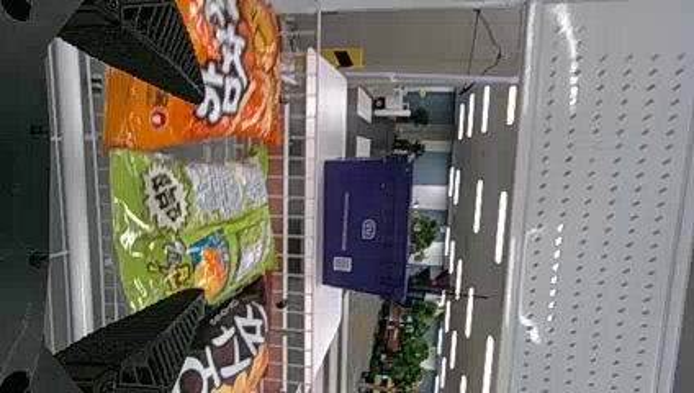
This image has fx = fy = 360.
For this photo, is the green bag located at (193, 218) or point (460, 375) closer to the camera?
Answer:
the green bag located at (193, 218)
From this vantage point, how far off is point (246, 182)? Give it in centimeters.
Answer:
36.9 cm
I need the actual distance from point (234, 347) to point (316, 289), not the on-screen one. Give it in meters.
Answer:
0.985 m
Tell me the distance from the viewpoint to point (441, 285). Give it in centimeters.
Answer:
885.5 cm
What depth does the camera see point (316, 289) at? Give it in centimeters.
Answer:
133.0 cm
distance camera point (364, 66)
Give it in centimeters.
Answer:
211.1 cm
